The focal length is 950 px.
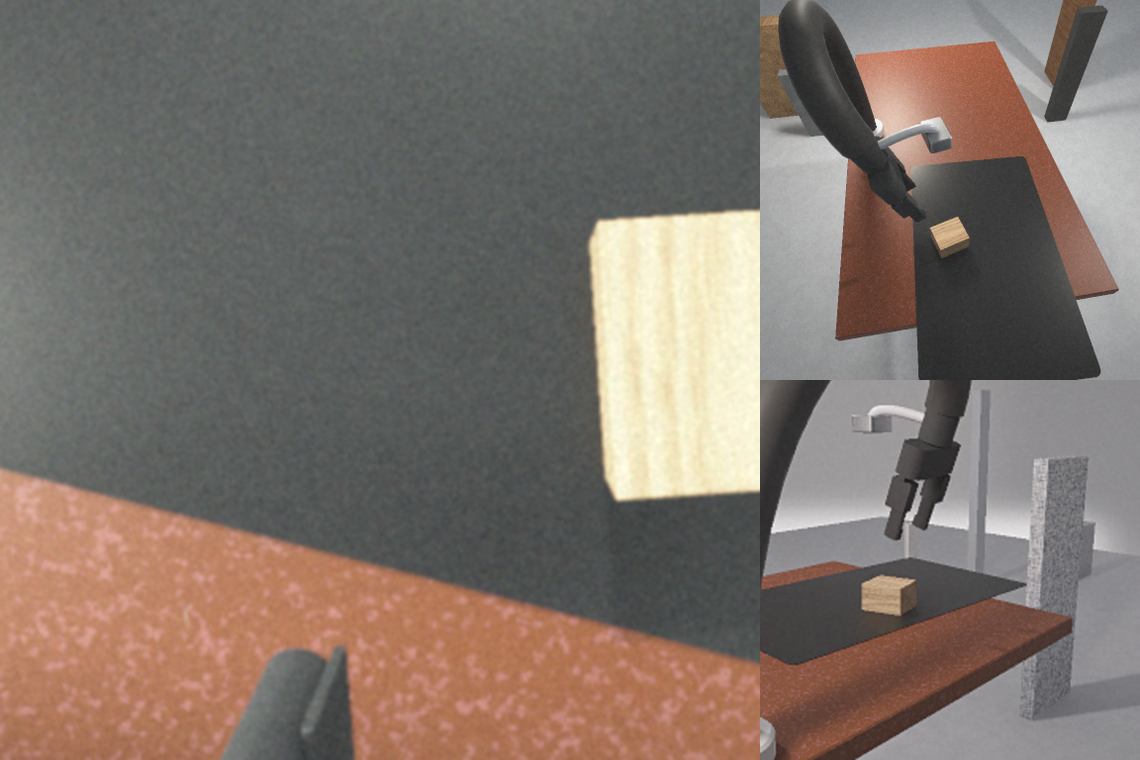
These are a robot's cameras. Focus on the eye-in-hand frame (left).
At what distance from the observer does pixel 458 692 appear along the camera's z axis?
0.278m

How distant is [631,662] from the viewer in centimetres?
26.9

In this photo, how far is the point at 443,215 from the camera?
10.78 inches

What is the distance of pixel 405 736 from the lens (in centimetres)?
28.1

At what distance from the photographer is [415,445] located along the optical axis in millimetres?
277

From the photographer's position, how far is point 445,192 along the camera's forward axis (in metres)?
0.274

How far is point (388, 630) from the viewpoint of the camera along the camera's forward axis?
0.281 metres

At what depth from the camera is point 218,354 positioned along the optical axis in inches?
11.27
